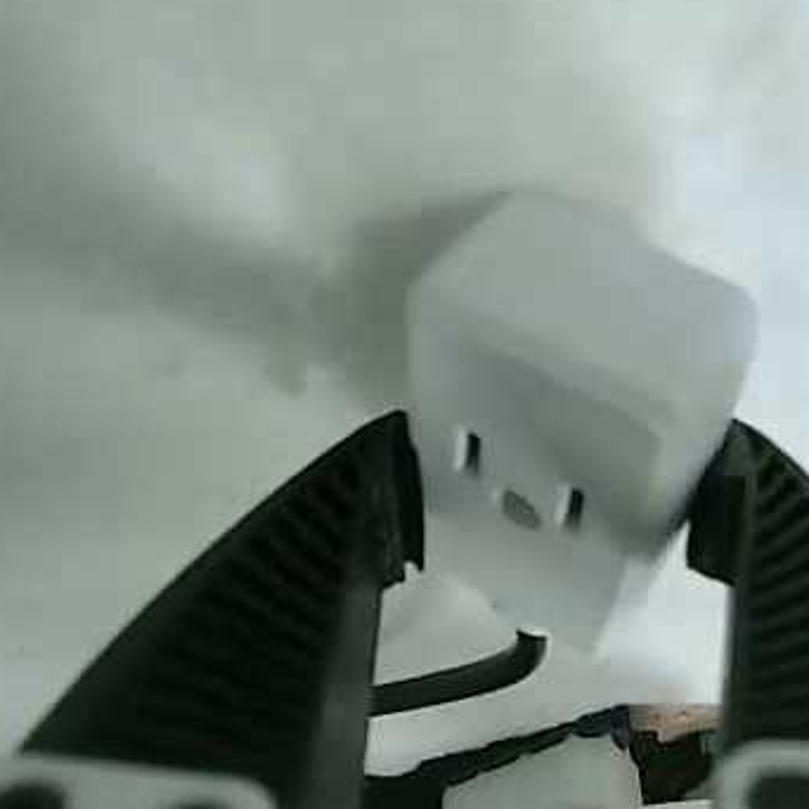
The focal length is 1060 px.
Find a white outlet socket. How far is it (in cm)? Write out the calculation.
Pixel: (578, 377)
Opposite edges: (405, 339), (695, 484)
Apparent span = sqrt((695 - 405)^2 + (484 - 339)^2) = 324 px
Real span ≈ 3.6 cm
Distance from the camera = focal length * real span / apparent span = 1060 * 3.6 / 324 = 11.8 cm
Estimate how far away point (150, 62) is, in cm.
10.1
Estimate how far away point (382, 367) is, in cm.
13.9
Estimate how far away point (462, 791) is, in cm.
26.3
